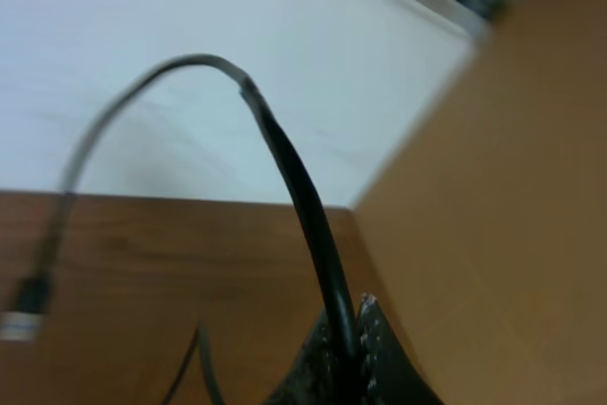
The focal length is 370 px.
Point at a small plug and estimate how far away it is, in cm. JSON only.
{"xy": [22, 319], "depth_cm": 34.9}
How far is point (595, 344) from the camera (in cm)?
37.1
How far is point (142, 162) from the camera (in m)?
0.446
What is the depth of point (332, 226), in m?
0.662
